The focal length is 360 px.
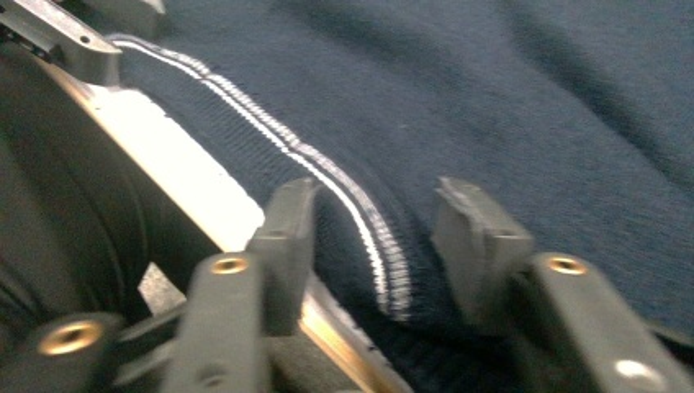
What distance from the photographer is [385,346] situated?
0.09 m

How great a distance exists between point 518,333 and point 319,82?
120 millimetres

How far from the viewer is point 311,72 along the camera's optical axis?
157 mm

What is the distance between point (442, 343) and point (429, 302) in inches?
0.40

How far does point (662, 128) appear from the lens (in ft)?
0.47

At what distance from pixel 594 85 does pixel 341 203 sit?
5.52 inches

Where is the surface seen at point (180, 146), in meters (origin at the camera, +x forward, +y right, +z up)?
(0.123, -0.057, 0.017)

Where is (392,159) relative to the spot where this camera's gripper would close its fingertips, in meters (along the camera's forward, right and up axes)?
(0.010, 0.007, 0.019)

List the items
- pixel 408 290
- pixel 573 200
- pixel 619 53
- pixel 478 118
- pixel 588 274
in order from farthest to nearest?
1. pixel 619 53
2. pixel 478 118
3. pixel 573 200
4. pixel 408 290
5. pixel 588 274

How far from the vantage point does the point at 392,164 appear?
121 millimetres

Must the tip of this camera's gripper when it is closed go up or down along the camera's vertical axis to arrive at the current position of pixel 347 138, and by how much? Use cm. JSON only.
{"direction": "up", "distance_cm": 2.7}

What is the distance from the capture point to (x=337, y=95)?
14.6cm

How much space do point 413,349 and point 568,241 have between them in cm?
5.8

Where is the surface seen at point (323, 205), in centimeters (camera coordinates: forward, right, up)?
(10.2, -0.7, -0.3)

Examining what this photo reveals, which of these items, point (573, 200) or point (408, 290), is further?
point (573, 200)

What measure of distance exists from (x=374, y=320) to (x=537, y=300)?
0.134ft

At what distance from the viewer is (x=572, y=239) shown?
105mm

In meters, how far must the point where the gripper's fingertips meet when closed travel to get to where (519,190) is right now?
0.05

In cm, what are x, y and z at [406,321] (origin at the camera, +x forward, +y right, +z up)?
(8.7, 1.5, -3.1)

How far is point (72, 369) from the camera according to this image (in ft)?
0.16

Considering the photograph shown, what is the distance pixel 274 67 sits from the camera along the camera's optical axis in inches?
6.08

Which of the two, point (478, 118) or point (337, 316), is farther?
point (478, 118)

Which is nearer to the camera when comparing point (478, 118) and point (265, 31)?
point (478, 118)

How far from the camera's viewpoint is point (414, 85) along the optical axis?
15.7 cm

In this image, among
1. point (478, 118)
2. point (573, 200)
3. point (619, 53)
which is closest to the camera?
point (573, 200)

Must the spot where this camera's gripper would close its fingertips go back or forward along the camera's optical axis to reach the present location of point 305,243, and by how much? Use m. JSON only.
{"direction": "back", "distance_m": 0.032}

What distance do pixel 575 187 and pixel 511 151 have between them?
2.4 cm
